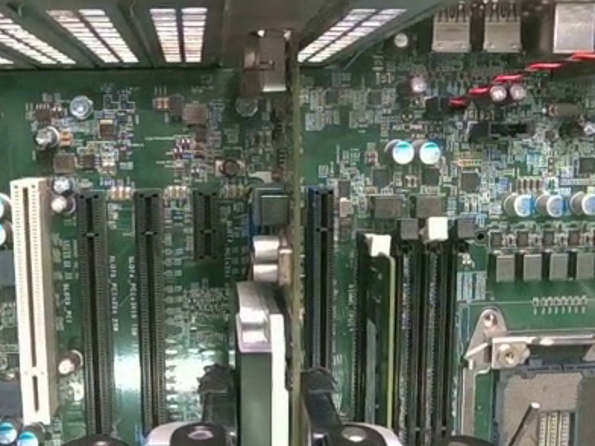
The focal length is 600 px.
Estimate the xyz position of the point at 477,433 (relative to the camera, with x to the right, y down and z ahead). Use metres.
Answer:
(0.069, 0.082, 0.244)

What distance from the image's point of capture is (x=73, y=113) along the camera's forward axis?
0.666 feet

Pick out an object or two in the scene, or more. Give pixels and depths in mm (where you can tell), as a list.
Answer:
- gpu (261, 357)
- green motherboard (173, 182): 212 mm

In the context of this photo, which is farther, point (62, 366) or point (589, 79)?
point (589, 79)

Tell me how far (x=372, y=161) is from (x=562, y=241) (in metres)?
0.081

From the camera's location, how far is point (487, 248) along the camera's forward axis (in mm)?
236

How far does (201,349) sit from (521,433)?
113 mm

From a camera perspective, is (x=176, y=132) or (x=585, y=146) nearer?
(x=176, y=132)

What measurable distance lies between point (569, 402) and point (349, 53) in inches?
6.45

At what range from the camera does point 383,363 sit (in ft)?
0.745

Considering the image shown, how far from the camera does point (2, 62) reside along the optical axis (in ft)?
0.588

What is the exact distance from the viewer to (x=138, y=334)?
216mm

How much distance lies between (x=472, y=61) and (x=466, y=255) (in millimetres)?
72

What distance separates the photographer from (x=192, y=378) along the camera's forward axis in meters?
0.222

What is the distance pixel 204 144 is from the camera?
0.697ft

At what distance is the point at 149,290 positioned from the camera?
0.703 feet

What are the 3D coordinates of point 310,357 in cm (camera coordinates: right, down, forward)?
(0.4, 5.0, 22.6)
